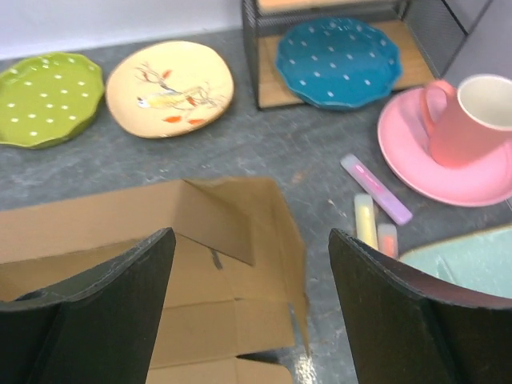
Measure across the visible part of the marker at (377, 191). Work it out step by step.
Real span: about 11.8 cm
Edges: (345, 157), (407, 221)
Span in the image = sqrt((407 - 345)^2 + (221 - 157)^2) = 89 px
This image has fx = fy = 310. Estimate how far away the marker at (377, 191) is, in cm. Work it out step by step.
Depth = focal length * real span / span in the image = 310 * 11.8 / 89 = 41.1 cm
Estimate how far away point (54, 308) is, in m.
0.062
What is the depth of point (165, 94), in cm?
50.1
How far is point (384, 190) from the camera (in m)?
0.408
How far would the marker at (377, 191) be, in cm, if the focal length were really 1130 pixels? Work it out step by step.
Depth = focal length * real span / span in the image = 1130 * 11.8 / 89 = 149.8 cm
